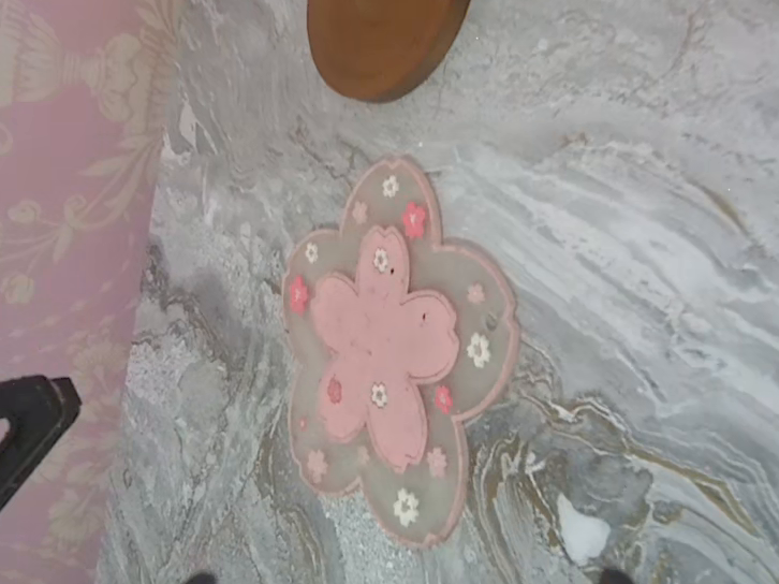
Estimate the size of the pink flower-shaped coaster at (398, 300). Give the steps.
Physical size ≈ 13.7 cm
Opposite edges: (336, 496), (438, 207)
Size in pixels = √((438 − 336)² + (496 − 207)²) = 306 px
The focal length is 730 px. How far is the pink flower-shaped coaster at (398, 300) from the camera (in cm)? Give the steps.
Distance from the camera = focal length × physical size / size in pixels = 730 × 13.7 / 306 = 32.7 cm
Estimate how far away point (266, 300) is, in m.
0.405
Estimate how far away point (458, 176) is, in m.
0.307
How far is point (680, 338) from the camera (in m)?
0.229
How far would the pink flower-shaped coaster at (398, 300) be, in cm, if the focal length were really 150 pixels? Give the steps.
Distance from the camera = focal length × physical size / size in pixels = 150 × 13.7 / 306 = 6.7 cm
